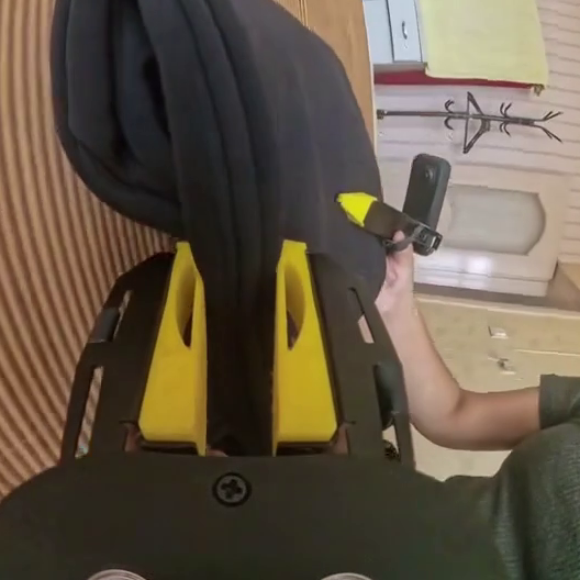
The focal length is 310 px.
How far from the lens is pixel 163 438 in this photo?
0.063 meters

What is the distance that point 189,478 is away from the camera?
1.98 inches

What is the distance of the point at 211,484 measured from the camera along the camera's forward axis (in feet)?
0.165

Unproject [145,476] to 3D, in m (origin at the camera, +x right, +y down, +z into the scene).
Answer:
(-0.026, 0.036, 0.049)

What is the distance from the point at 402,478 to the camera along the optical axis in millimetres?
55

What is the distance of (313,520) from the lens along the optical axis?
0.158ft

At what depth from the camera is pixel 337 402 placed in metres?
0.074

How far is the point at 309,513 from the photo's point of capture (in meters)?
0.049

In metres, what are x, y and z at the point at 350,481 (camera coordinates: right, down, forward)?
(0.013, 0.037, 0.054)

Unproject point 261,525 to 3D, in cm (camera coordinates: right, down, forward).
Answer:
(-0.3, 4.2, 4.6)

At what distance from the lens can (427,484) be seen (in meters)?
0.055

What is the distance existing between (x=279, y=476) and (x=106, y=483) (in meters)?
0.033

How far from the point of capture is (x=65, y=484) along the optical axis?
4.3cm
